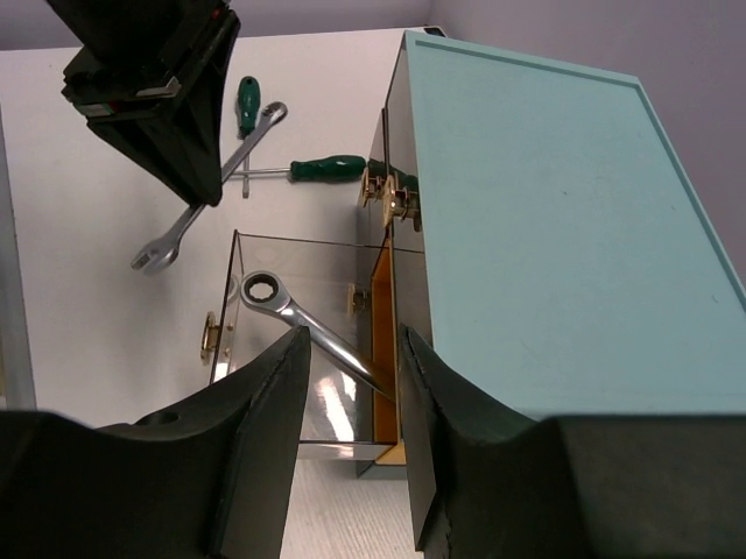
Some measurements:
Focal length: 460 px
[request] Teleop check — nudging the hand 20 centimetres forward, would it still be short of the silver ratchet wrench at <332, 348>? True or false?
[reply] false
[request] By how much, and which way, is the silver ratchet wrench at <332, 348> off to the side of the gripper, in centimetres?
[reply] 2.8 left
